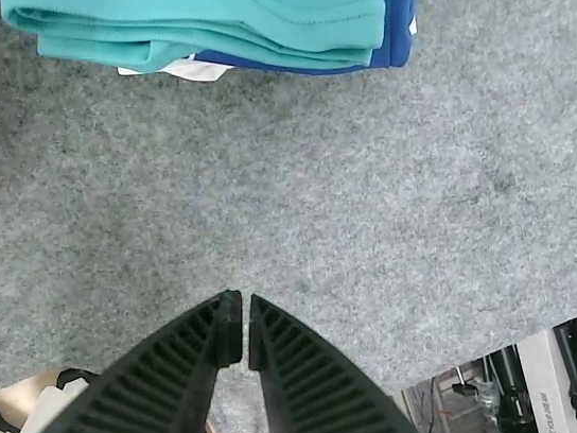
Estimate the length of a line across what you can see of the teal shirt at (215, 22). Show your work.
Physical span ~ 14.0 cm
Edge pixels: (7, 22), (383, 22)
Span in the image = 383 - 7 = 376 px
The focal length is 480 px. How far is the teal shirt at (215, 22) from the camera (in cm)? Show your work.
Distance from the camera = focal length * physical span / span in the image = 480 * 14.0 / 376 = 17.9 cm
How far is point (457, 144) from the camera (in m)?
0.27
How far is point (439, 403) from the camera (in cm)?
122.8
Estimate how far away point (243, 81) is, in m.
0.24
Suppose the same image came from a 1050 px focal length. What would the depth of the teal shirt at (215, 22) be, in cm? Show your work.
Distance from the camera = focal length * physical span / span in the image = 1050 * 14.0 / 376 = 39.1 cm
